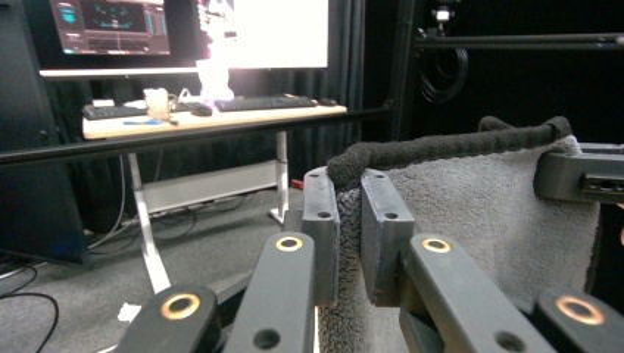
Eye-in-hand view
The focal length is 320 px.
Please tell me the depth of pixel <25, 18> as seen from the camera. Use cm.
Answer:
104 centimeters
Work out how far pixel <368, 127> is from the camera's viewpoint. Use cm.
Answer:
147 centimeters
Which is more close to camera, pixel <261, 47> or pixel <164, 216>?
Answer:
pixel <261, 47>
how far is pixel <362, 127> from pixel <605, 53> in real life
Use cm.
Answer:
84 centimeters
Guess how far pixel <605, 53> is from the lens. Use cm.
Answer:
89 centimeters
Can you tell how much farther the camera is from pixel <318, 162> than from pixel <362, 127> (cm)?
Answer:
103 centimeters
